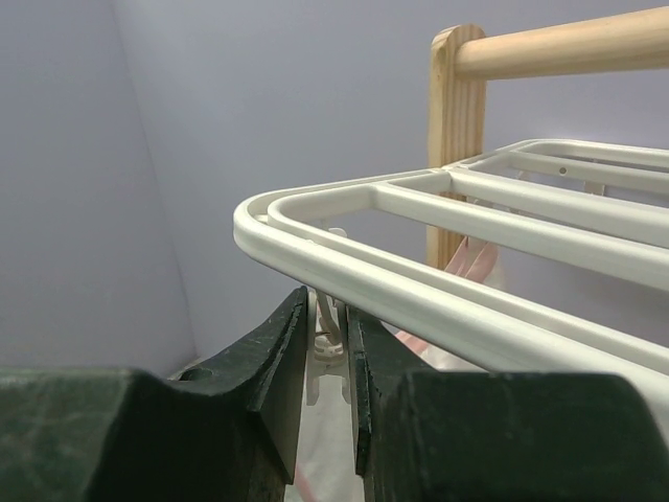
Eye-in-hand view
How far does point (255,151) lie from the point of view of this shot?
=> 64.9 cm
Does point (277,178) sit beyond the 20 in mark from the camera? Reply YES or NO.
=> YES
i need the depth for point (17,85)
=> 62.1 cm
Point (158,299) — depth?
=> 86.5 cm
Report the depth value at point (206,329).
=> 91.0 cm
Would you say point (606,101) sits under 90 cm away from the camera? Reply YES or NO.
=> YES
